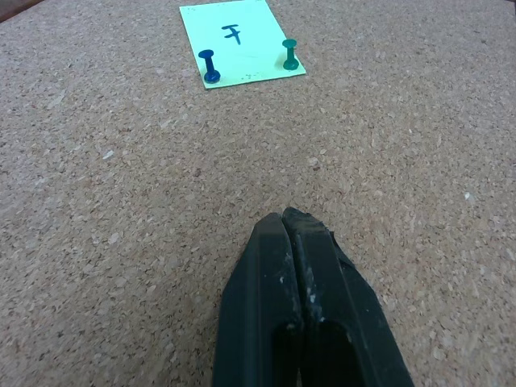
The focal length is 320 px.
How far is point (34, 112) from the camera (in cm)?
13.1
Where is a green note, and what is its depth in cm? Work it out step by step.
Location: (244, 35)
Edge pixels: (191, 48), (284, 34)
Size in the image = √((284 - 191)² + (48 - 34)²) = 94 px
Real size ≈ 5.1 cm
Depth = focal length × real size / size in the image = 320 × 5.1 / 94 = 17.4 cm
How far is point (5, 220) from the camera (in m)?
0.103
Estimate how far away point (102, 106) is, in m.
0.135
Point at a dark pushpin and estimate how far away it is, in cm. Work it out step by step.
Location: (212, 76)
Edge pixels: (205, 50), (213, 82)
Size in the image = √((213 - 205)² + (82 - 50)²) = 33 px
Real size ≈ 1.4 cm
Depth = focal length × real size / size in the image = 320 × 1.4 / 33 = 13.6 cm
